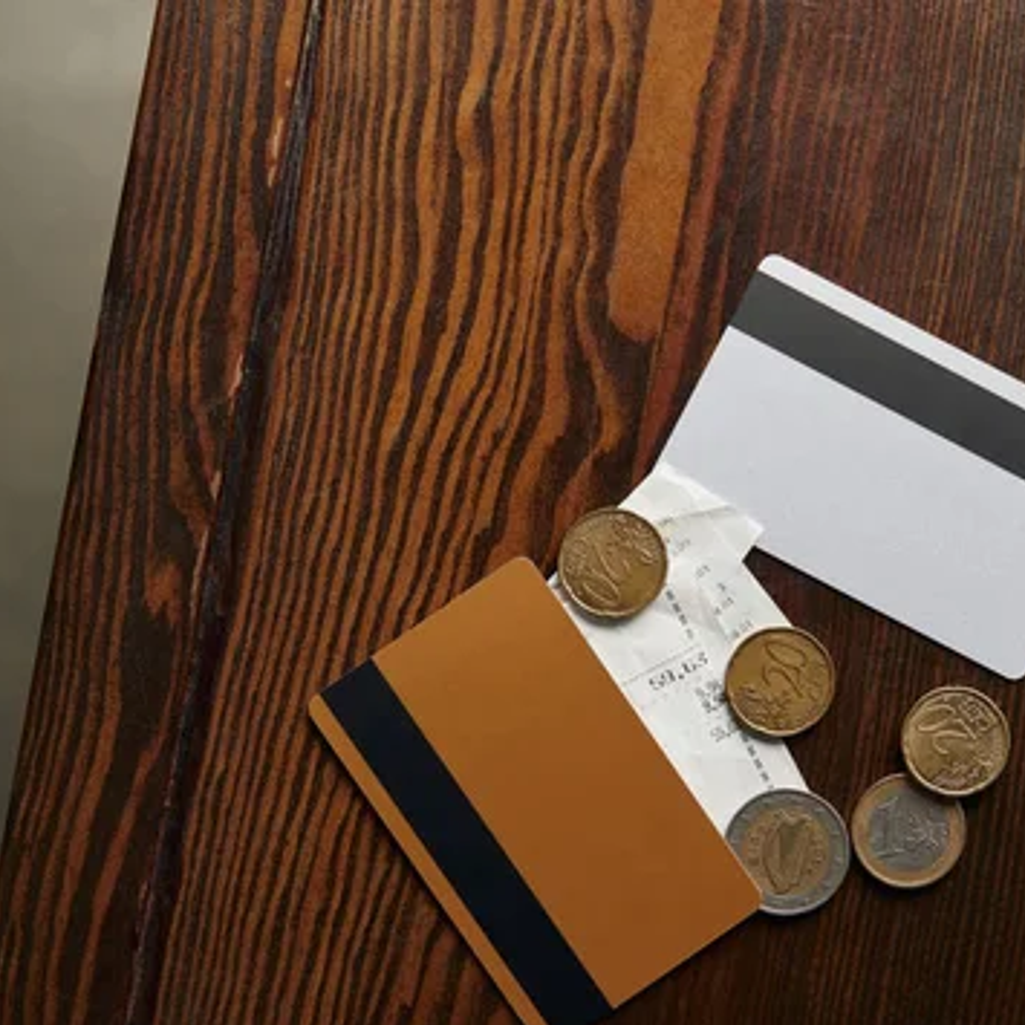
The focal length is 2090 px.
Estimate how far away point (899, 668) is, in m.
0.426
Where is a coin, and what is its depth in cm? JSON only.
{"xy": [789, 850], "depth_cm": 42.3}
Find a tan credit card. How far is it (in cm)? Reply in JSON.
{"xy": [532, 804], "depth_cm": 42.4}
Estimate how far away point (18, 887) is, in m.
0.421
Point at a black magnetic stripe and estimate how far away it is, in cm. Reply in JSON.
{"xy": [931, 397], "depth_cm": 42.7}
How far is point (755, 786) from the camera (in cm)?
42.5
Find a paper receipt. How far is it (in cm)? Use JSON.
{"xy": [694, 645], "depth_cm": 42.6}
